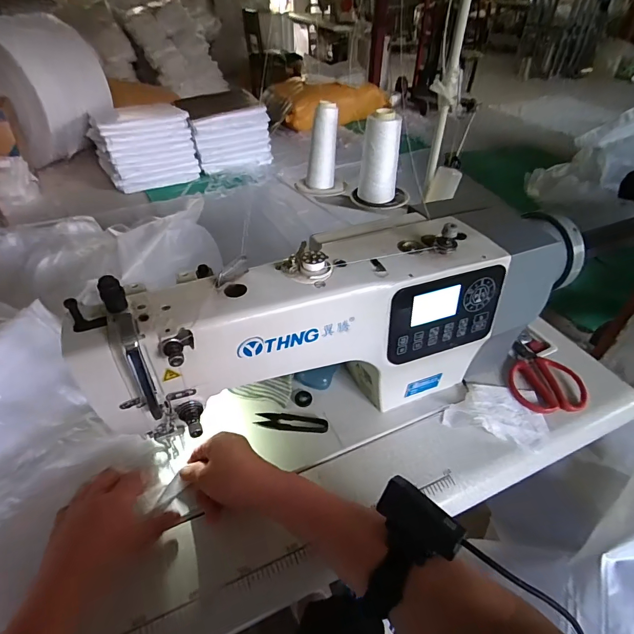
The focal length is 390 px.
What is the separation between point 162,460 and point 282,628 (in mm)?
693

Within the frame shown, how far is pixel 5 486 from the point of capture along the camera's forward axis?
407 mm

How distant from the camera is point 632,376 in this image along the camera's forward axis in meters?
1.47

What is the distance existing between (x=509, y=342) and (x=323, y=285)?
37.9 centimetres

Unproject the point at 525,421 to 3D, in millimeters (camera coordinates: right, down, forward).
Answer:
(282, 142, 529)

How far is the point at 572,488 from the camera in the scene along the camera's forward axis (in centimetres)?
70.2

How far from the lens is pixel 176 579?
1.294 ft

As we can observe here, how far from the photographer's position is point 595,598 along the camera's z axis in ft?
1.88

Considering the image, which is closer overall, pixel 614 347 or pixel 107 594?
pixel 107 594

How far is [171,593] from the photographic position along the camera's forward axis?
383 millimetres

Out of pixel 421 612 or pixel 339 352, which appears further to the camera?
pixel 339 352

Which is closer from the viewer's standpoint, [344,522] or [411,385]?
[344,522]

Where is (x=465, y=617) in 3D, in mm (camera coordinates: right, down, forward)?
(113, 228, 297)

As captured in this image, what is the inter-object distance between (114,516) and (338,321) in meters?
0.28

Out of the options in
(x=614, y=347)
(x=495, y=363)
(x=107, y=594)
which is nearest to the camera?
(x=107, y=594)

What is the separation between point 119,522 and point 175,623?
0.11 meters

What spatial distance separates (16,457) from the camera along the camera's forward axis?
16.86 inches

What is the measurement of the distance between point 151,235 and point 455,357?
141.8cm

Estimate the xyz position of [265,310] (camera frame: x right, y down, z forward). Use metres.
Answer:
(-0.051, -0.007, 0.385)

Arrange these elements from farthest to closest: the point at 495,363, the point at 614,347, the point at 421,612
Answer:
the point at 614,347, the point at 495,363, the point at 421,612

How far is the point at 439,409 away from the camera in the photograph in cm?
55.3

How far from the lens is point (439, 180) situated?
0.78 m

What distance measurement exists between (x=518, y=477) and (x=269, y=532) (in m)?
0.32
